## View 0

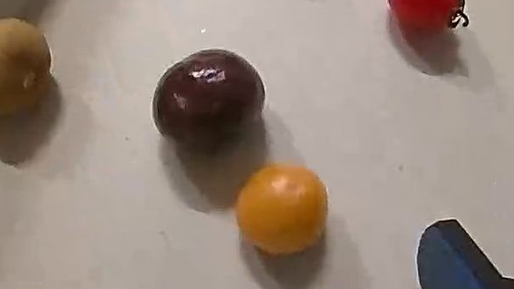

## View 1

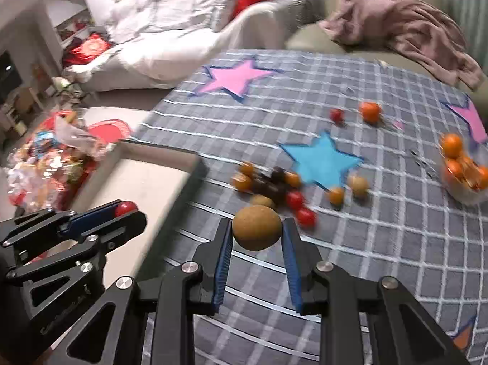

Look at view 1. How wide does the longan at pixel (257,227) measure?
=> 2.5cm
